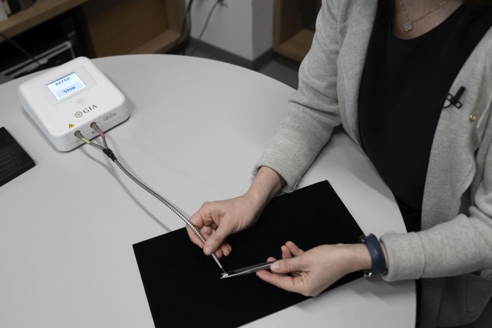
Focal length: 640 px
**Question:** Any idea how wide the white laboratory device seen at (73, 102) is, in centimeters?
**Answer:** Looks like 17.0 cm.

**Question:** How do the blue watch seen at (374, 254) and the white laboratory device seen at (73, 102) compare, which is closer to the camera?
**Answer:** The blue watch, by the look of it.

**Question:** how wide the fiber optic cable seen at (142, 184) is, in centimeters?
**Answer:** That'd be about 0.6 cm.

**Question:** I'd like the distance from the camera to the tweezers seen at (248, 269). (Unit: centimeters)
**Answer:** About 98.3 cm from the camera.

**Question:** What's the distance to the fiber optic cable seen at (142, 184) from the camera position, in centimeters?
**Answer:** Close to 110.8 cm.

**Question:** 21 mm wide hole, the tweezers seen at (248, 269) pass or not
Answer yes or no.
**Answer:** Yes

